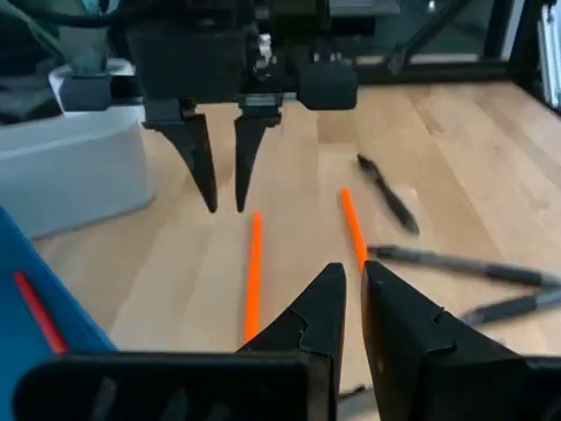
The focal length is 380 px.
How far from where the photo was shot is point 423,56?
0.65 meters

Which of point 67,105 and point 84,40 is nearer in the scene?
point 67,105

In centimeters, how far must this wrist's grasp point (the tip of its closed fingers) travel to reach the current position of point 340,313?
3.7

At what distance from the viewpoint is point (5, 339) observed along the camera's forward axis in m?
0.26

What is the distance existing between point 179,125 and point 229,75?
6.7 centimetres

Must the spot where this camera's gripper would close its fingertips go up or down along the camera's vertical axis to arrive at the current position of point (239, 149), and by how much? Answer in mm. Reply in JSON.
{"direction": "up", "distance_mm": 62}

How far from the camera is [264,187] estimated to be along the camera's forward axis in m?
0.39

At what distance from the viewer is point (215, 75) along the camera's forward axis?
195 millimetres

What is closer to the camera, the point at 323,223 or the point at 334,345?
the point at 334,345

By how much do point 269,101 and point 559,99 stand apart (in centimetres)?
48.9

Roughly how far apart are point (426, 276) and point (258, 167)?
0.22 metres

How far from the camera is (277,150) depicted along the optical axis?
452 mm

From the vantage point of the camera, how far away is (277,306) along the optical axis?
0.26 m

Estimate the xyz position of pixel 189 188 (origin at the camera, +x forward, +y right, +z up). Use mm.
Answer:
(395, -91, 22)

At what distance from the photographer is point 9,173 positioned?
30.4 centimetres

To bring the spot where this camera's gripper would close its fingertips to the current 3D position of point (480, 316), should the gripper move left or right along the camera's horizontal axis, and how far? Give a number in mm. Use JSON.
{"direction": "right", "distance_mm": 106}

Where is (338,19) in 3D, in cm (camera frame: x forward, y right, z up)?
(87.7, 13.6, 44.7)

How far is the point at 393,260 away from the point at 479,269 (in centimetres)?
6.2

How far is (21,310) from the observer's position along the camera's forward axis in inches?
10.96

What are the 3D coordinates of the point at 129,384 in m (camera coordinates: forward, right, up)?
(0.035, -0.014, -0.016)

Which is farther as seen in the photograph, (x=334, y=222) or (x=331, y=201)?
(x=331, y=201)

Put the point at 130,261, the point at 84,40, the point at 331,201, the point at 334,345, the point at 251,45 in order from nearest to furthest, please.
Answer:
the point at 334,345 → the point at 251,45 → the point at 130,261 → the point at 331,201 → the point at 84,40

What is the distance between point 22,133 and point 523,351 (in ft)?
1.57

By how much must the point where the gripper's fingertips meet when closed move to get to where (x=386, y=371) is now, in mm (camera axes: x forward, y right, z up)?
(-32, 0, -13)

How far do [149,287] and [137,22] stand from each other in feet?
0.58

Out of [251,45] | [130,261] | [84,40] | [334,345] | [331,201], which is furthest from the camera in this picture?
[84,40]

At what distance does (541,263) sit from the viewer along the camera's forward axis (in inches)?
10.47
